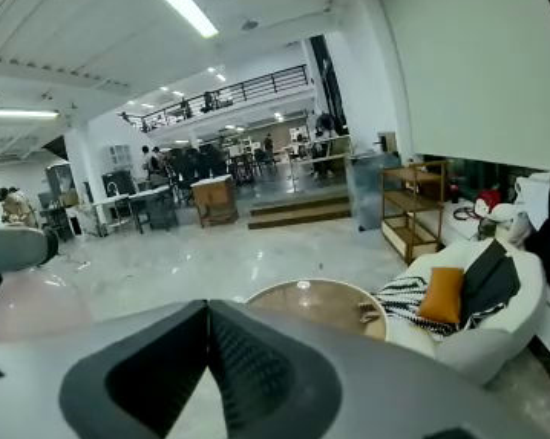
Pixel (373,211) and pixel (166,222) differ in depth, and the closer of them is pixel (373,211).
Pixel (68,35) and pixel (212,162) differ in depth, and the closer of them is pixel (68,35).
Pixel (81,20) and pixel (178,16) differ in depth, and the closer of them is pixel (81,20).
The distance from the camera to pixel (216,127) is 495 cm.
